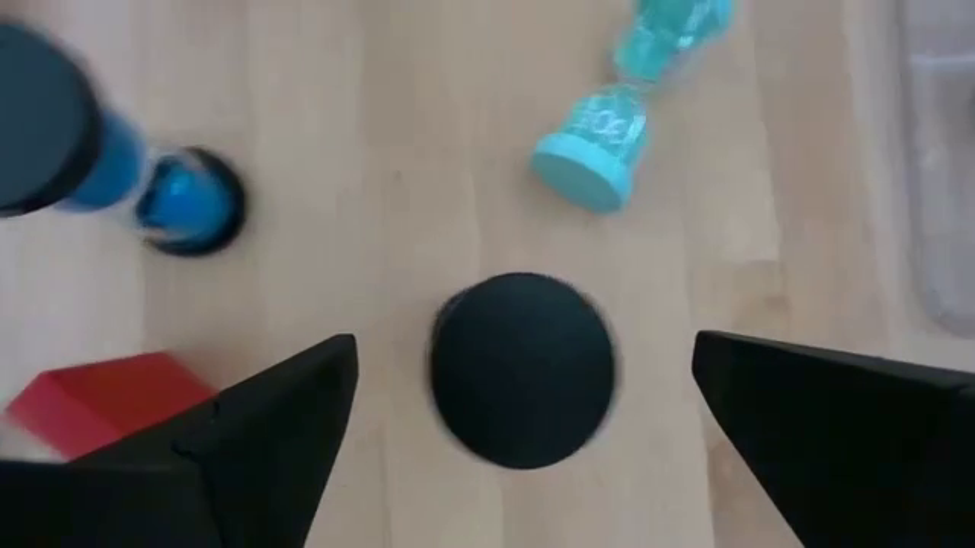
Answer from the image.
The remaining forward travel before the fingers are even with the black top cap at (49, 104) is 2.2 centimeters.
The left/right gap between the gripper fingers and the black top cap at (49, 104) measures 10.9 centimeters to the left.
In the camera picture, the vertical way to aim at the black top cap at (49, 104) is up.
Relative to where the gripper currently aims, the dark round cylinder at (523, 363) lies 0.2 centimeters to the left and 0.4 centimeters down.
